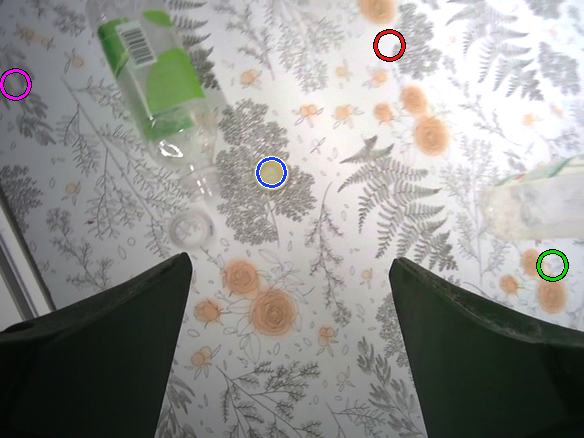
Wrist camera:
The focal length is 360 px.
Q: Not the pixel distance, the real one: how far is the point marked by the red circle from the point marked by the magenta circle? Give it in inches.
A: approximately 13.4 inches
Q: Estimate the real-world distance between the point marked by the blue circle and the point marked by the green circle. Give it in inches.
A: approximately 12.7 inches
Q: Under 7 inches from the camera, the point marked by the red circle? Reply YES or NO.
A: NO
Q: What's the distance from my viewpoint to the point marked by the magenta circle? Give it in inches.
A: approximately 11.1 inches
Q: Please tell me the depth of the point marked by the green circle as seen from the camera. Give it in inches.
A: approximately 15.3 inches
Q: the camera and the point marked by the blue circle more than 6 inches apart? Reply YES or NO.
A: YES
